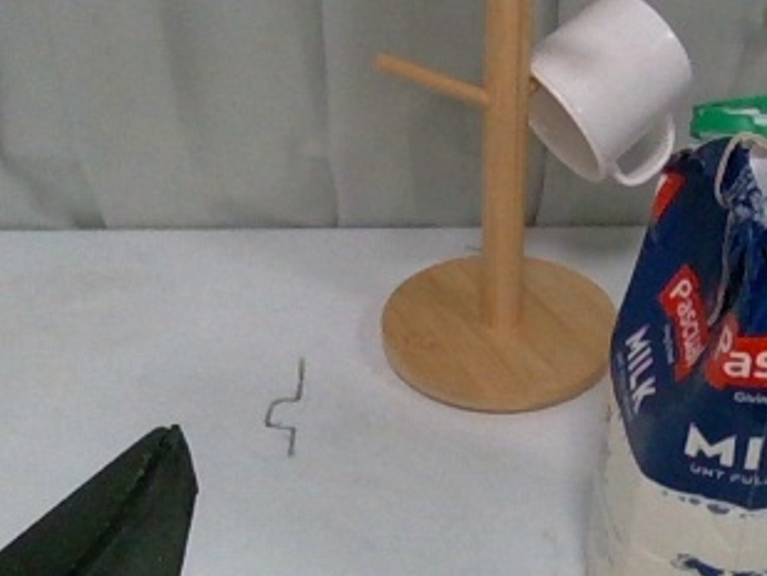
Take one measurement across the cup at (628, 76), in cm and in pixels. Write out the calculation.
True size ≈ 8.1 cm
Endpoints: (552, 153), (672, 33)
Size in pixels = √((672 - 552)² + (153 - 33)²) = 170 px
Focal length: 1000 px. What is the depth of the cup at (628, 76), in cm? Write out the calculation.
Depth = focal length × true size / size in pixels = 1000 × 8.1 / 170 = 47.6 cm
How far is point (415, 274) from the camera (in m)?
0.55
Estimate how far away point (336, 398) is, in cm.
48.2
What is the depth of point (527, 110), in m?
0.45
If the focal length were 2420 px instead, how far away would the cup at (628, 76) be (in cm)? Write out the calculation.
Depth = focal length × true size / size in pixels = 2420 × 8.1 / 170 = 115.3 cm
